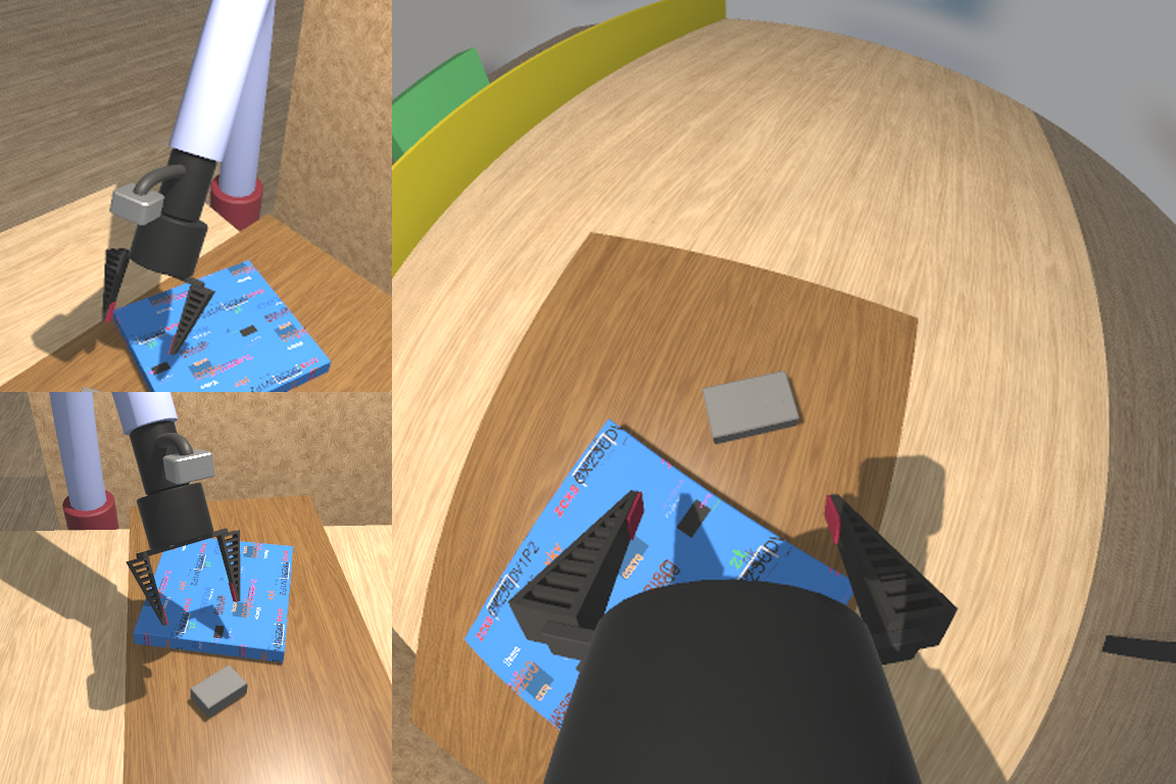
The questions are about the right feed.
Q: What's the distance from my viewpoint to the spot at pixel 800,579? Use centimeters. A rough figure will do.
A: 20 cm.
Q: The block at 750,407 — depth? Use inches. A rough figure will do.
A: 9 in.
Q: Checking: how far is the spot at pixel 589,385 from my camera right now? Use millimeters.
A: 254 mm.
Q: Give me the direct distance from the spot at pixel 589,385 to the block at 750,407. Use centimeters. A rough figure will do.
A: 13 cm.
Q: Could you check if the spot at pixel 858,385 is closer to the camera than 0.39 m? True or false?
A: True.
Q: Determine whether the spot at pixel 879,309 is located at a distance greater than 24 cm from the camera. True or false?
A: True.
